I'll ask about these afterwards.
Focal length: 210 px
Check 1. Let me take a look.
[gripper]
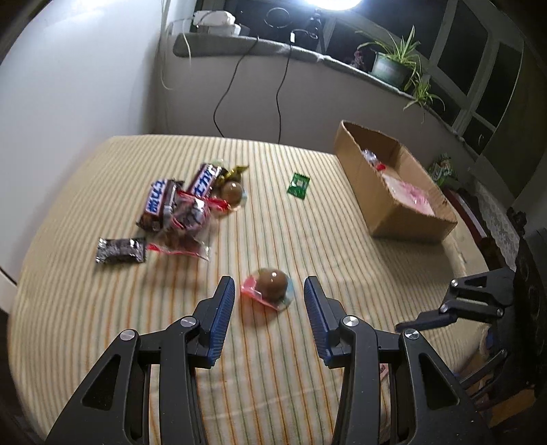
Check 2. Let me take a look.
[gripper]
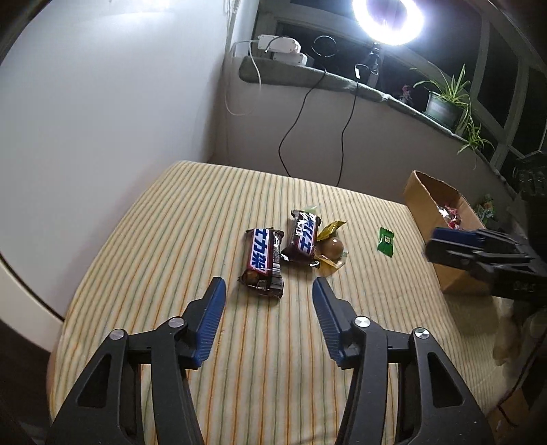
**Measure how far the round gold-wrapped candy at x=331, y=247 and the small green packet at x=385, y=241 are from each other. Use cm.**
9.6

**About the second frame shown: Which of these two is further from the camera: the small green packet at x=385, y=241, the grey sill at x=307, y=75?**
grey sill

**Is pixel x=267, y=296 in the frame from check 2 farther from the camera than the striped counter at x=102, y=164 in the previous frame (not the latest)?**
no

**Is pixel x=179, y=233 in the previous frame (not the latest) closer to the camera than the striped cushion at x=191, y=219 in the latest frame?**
yes

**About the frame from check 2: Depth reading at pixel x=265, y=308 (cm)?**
17.2

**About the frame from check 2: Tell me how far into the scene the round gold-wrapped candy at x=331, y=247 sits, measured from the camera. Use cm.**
22.5

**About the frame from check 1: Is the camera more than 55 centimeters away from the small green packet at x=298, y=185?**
no

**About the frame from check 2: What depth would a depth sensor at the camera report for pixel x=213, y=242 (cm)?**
21.4

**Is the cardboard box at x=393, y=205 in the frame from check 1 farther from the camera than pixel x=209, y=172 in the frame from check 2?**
no

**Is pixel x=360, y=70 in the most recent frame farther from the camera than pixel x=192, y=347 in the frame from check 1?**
yes

